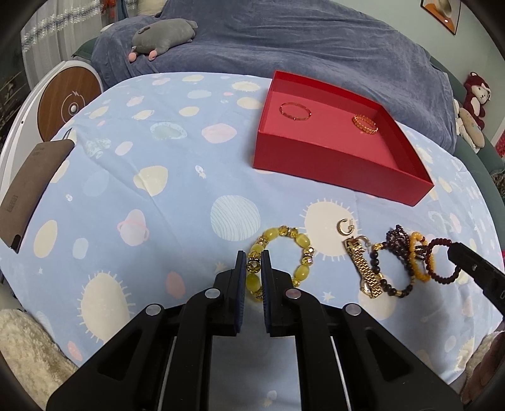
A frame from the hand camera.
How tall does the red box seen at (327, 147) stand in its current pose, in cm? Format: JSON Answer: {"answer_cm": 5.1}
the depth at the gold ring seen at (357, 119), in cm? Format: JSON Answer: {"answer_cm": 33.1}
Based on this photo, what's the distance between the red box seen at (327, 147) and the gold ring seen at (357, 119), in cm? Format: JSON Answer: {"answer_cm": 24.3}
